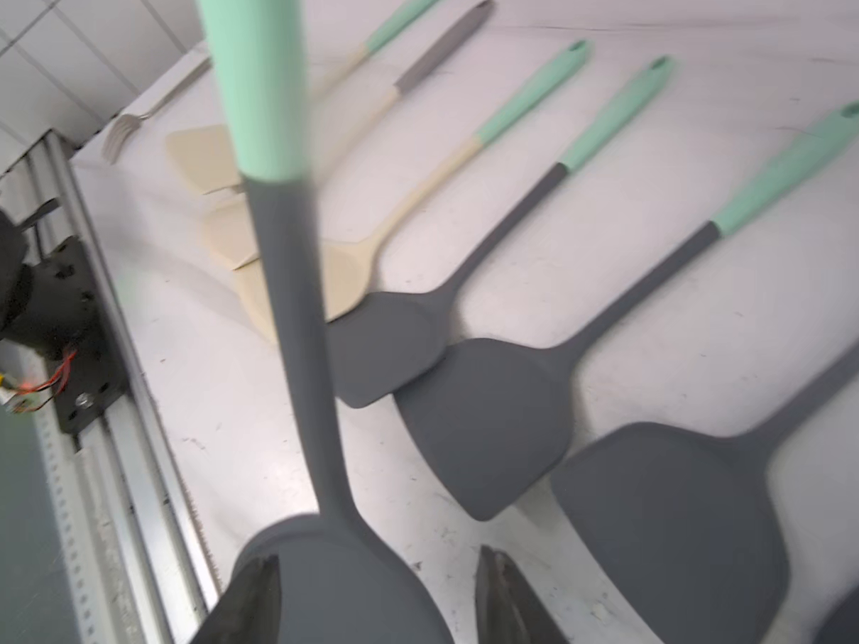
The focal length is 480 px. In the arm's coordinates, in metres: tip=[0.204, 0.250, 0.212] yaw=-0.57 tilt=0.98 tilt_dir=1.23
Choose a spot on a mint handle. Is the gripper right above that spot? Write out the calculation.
Mint handle: at (820, 144)
Spot straight below the gripper: (488, 577)
Offset right in the image ≈ 0.215 m
Offset up in the image ≈ 0.211 m
Image right, in the arm's axes = (cos(yaw), sin(yaw)) = (cos(-0.57), sin(-0.57)) = (0.842, -0.540)
Image up, in the arm's axes = (-sin(yaw), cos(yaw)) = (0.540, 0.842)
Move = offset right * image right + offset up * image up = 0.215 * (0.842, -0.540) + 0.211 * (0.540, 0.842) = (0.295, 0.062) m
Target = tip + move = (0.204, 0.250) + (0.295, 0.062) = (0.499, 0.312) m
Length of the move = sqrt(0.295^2 + 0.062^2) = 0.301 m
Lined up (within 0.02 m)? 0.301 >= 0.02, so no
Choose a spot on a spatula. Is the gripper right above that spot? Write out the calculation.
Spatula: at (664, 496)
Spot straight below the gripper: (488, 577)
Offset right in the image ≈ 0.091 m
Offset up in the image ≈ 0.034 m
Image right, in the arm's axes = (cos(yaw), sin(yaw)) = (cos(-0.57), sin(-0.57)) = (0.842, -0.540)
Image up, in the arm's axes = (-sin(yaw), cos(yaw)) = (0.540, 0.842)
Move = offset right * image right + offset up * image up = 0.091 * (0.842, -0.540) + 0.034 * (0.540, 0.842) = (0.095, -0.021) m
Target = tip + move = (0.204, 0.250) + (0.095, -0.021) = (0.299, 0.229) m
Length of the move = sqrt(0.095^2 + (-0.021)^2) = 0.097 m
Lined up (within 0.02 m)? 0.097 >= 0.02, so no
